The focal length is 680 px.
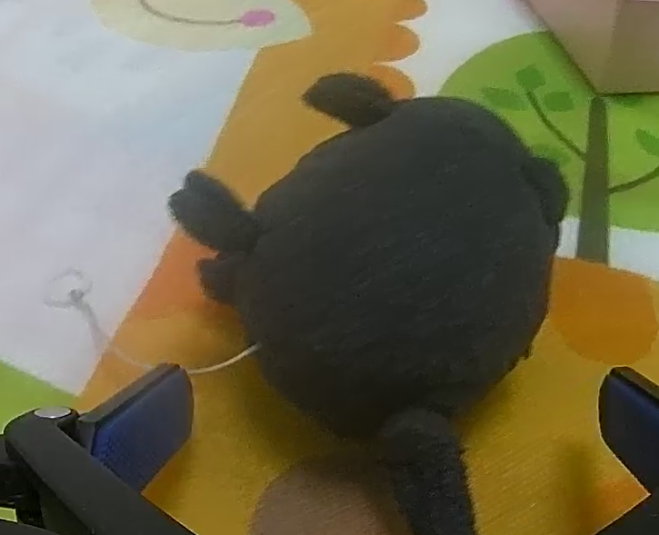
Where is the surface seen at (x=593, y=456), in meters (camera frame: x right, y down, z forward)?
(0.067, 0.050, 0.162)

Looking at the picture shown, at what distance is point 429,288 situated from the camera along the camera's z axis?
13.3 cm

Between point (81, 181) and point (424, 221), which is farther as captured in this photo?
point (81, 181)

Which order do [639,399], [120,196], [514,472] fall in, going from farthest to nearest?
[120,196] > [514,472] > [639,399]

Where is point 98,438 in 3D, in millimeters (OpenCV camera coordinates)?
(-38, 28, 104)

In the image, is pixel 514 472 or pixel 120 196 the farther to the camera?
pixel 120 196

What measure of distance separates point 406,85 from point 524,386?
15.3cm

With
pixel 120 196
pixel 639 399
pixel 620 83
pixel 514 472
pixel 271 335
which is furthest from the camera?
pixel 620 83

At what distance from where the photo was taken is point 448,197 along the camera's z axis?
138mm

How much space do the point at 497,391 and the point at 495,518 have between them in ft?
0.124

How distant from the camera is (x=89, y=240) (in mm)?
224

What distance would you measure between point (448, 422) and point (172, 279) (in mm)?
108

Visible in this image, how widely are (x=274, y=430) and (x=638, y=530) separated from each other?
0.116 metres

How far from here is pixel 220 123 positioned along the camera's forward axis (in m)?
0.267

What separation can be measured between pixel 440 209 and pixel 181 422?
0.068 meters

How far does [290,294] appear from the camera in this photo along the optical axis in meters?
0.136

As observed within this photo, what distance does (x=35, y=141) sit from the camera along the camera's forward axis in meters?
0.262

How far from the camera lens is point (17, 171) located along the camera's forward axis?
250 mm

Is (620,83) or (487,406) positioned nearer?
(487,406)

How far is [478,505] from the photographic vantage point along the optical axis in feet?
0.510

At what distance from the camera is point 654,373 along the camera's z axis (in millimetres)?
179

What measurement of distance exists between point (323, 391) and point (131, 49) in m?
0.235

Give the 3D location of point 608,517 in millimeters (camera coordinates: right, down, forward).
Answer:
(67, 63, 150)
